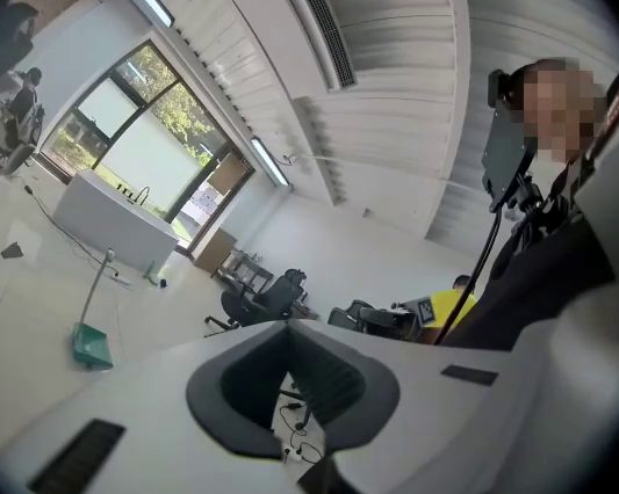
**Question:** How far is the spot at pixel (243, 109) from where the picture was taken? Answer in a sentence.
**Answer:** Seen from the camera, the spot at pixel (243, 109) lies at a depth of 404.1 cm.

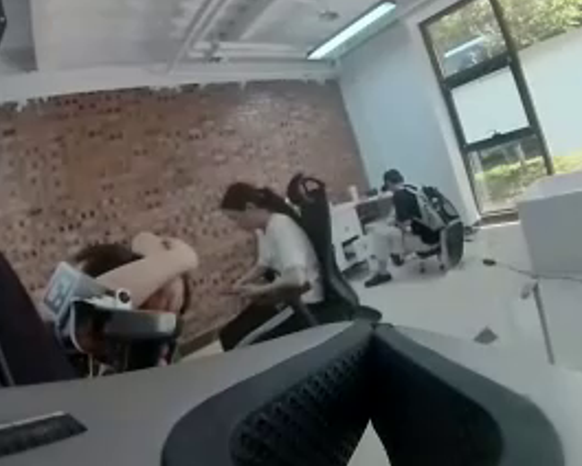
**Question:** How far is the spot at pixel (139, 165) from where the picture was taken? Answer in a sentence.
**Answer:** Seen from the camera, the spot at pixel (139, 165) lies at a depth of 486.6 cm.

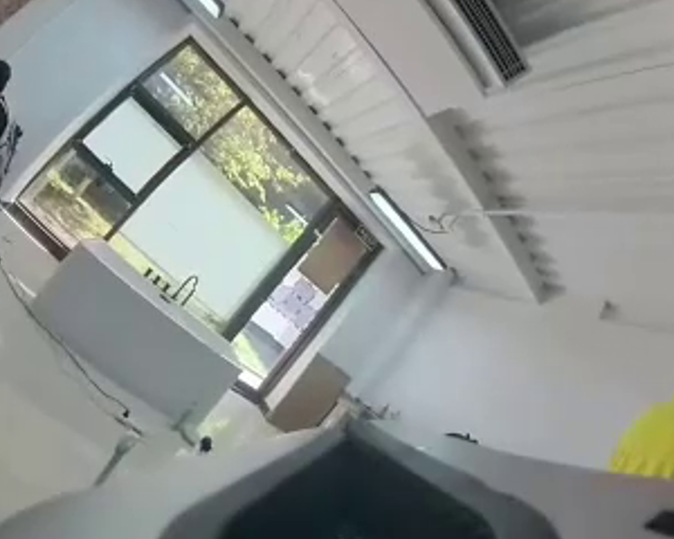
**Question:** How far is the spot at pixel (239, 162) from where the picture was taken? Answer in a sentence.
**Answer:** Seen from the camera, the spot at pixel (239, 162) lies at a depth of 601.7 cm.

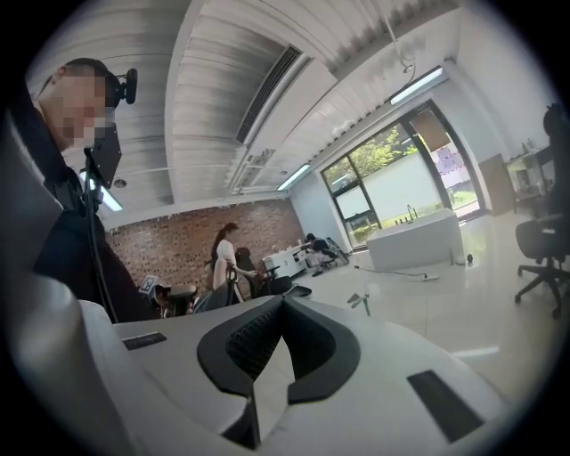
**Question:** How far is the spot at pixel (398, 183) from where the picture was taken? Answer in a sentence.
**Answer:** Seen from the camera, the spot at pixel (398, 183) lies at a depth of 388.8 cm.

